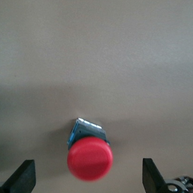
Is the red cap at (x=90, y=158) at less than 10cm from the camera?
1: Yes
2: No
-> 2
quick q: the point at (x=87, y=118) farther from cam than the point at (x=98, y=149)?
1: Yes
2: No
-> 1
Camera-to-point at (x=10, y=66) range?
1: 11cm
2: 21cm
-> 2
